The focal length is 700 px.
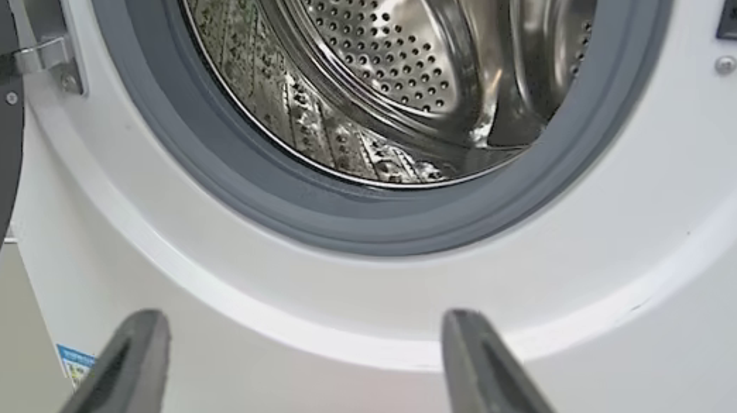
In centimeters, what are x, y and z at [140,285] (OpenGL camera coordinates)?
(-18.6, -6.3, -54.9)

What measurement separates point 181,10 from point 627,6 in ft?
1.013

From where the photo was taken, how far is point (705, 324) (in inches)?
15.35

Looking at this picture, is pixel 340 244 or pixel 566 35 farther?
pixel 566 35

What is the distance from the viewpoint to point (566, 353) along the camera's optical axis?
16.93 inches

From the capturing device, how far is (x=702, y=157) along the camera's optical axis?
370 mm

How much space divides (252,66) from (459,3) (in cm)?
22.6

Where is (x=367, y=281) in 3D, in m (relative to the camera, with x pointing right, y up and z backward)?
(-0.002, -0.052, -0.483)

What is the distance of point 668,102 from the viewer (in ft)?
1.199

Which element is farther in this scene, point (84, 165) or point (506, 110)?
point (506, 110)

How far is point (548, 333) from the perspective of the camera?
0.441 meters

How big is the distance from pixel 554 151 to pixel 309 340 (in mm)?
225

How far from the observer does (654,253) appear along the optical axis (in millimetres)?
399

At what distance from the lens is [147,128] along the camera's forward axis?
49.6 centimetres

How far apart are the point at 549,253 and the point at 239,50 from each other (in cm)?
44.7

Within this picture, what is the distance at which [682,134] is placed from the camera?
0.370 metres

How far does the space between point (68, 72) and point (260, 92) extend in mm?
269

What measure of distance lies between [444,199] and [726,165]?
152mm

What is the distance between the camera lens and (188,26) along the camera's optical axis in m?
0.525

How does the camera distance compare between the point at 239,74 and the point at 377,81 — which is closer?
the point at 239,74

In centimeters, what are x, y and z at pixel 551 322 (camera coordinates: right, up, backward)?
(11.2, -7.2, -44.1)

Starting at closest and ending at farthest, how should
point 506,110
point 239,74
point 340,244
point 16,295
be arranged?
point 340,244 → point 239,74 → point 506,110 → point 16,295

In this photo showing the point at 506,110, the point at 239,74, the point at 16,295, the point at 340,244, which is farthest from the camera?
the point at 16,295
